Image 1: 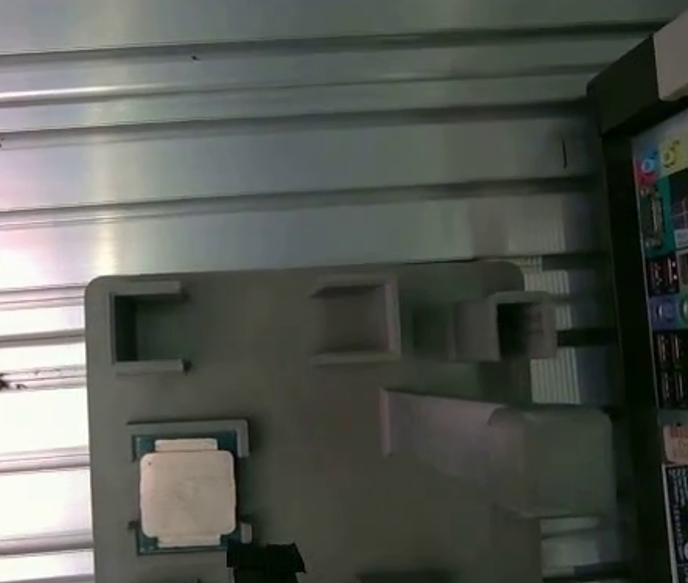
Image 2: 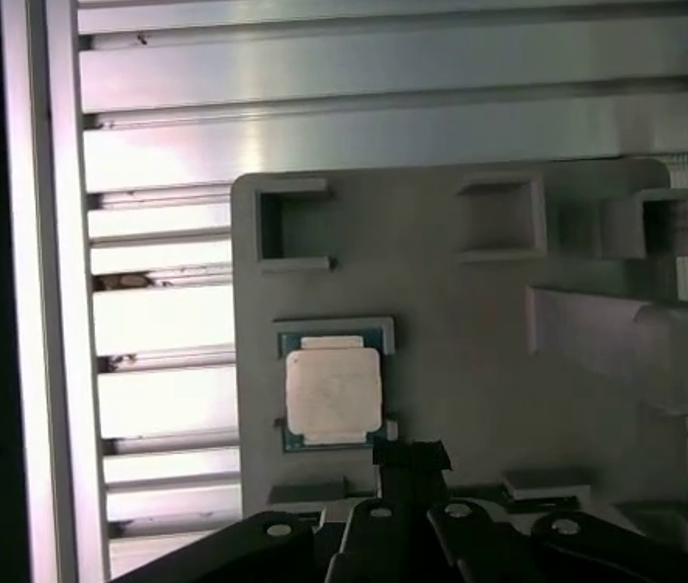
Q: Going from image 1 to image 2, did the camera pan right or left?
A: left
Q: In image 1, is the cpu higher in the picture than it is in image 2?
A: no
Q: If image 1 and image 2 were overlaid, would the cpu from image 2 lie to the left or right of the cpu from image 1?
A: right
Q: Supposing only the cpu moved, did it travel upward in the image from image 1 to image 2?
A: yes
